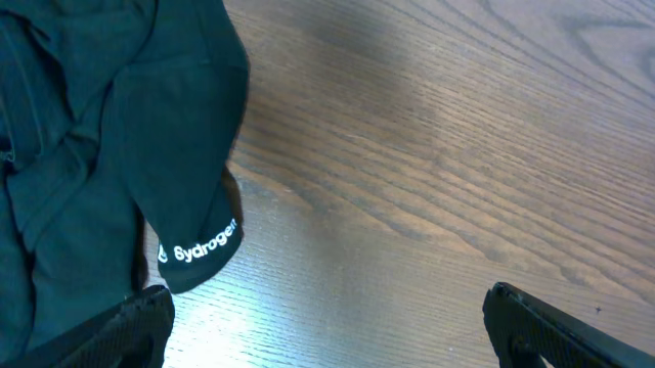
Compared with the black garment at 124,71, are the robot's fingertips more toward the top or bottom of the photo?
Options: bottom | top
bottom
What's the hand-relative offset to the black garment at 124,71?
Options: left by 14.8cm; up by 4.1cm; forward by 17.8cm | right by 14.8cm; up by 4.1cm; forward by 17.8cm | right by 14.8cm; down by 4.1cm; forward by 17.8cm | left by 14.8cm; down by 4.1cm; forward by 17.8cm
left by 14.8cm; up by 4.1cm; forward by 17.8cm
